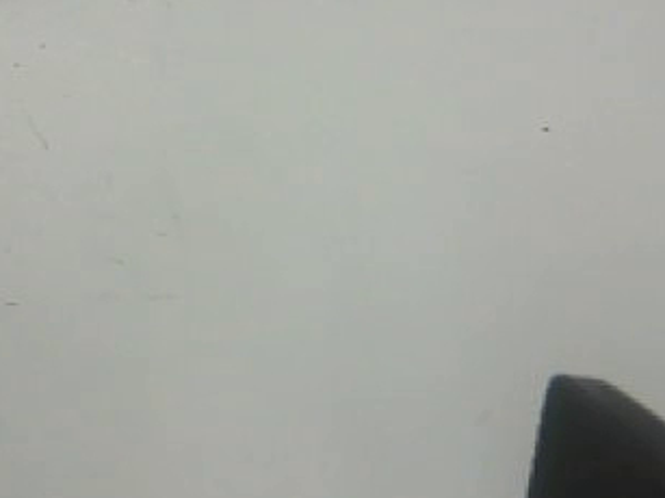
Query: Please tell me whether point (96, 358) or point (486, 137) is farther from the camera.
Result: point (486, 137)
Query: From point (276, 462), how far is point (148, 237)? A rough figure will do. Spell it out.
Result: eleven centimetres
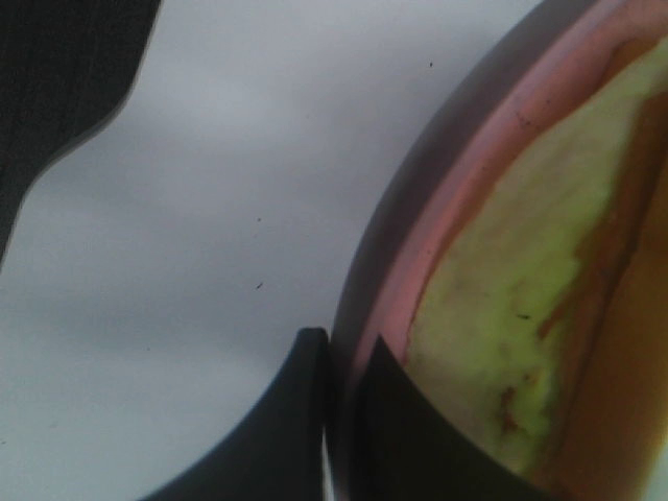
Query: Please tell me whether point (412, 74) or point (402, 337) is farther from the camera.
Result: point (412, 74)
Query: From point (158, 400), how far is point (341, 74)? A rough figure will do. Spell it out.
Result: nineteen centimetres
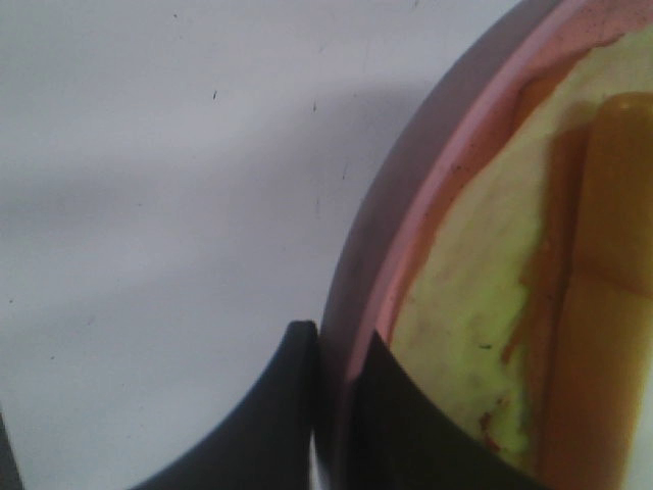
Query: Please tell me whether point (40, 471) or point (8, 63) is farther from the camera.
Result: point (40, 471)
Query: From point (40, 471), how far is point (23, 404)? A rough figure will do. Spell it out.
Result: four centimetres
